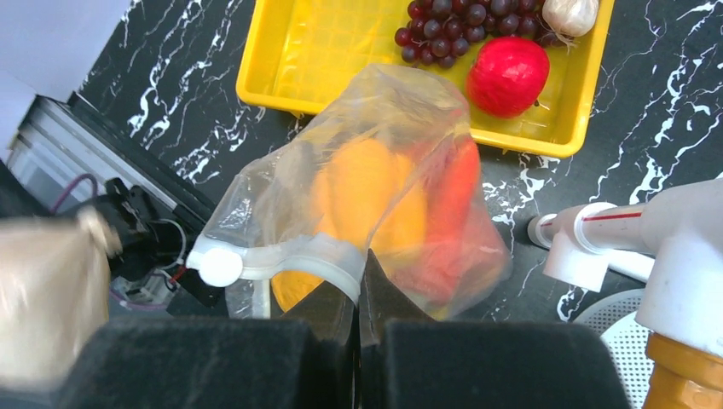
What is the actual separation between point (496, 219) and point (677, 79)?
9.29 inches

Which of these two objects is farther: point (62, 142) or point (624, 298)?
point (62, 142)

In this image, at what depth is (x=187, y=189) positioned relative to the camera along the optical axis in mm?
501

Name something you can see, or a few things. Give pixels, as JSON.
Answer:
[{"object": "zip-top bag", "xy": [375, 162]}]

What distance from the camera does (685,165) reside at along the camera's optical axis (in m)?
0.379

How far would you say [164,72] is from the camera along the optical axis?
0.520 metres

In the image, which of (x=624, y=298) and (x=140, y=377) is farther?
(x=624, y=298)

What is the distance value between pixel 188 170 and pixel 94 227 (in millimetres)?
408

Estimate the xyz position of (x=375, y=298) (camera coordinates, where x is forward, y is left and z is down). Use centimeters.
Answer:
(9.2, -0.3, 2.3)

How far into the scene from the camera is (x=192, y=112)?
0.506 metres

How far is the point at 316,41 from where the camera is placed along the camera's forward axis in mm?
471

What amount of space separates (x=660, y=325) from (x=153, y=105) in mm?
592

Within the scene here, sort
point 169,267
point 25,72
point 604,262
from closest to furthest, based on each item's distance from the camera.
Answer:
point 604,262 < point 169,267 < point 25,72

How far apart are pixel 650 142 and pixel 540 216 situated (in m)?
0.147

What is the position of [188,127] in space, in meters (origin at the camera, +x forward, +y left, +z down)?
(0.506, 0.238, -0.112)

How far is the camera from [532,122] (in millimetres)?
411

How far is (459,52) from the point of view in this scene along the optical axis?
15.79 inches

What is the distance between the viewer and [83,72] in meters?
0.552
